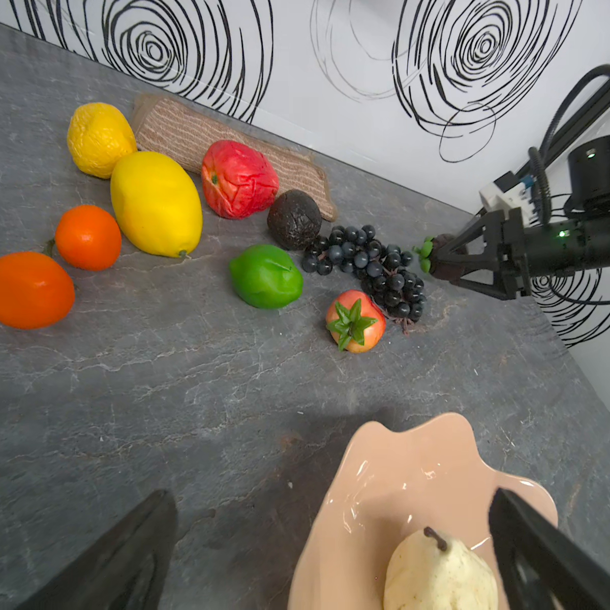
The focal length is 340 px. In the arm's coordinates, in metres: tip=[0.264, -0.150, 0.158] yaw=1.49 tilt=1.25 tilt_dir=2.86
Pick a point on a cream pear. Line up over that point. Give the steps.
Cream pear: pixel (436, 576)
Where the gripper would land: (192, 576)
Error right in the image ≈ 0.107 m
Error up in the image ≈ -0.003 m
Image right, in the arm's axes = (cos(yaw), sin(yaw)) = (cos(1.49), sin(1.49)) = (0.081, 0.997)
Image up, in the arm's axes = (-sin(yaw), cos(yaw)) = (-0.997, 0.081)
Move = error right * image right + error up * image up = 0.107 * (0.081, 0.997) + (-0.003) * (-0.997, 0.081) = (0.012, 0.106) m
Goal = tip + move = (0.264, -0.150) + (0.012, 0.106) = (0.276, -0.044) m
Length of the move = sqrt(0.012^2 + 0.106^2) = 0.107 m
Lined up to begin with (within 0.02 m)? 0.107 >= 0.02, so no
